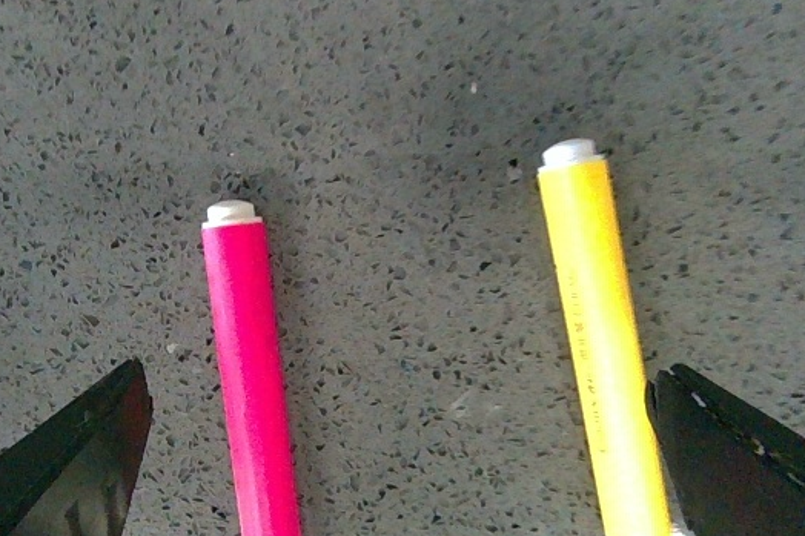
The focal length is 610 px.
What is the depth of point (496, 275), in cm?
15.1
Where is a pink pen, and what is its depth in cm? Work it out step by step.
Pixel: (234, 232)
Opposite edges: (226, 408), (284, 400)
Size in the image = √((284 - 226)² + (408 - 400)²) = 59 px
Physical size ≈ 1.4 cm
Depth = focal length · physical size / size in the image = 610 · 1.4 / 59 = 14.5 cm
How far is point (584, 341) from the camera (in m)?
0.137
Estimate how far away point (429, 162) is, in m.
0.153
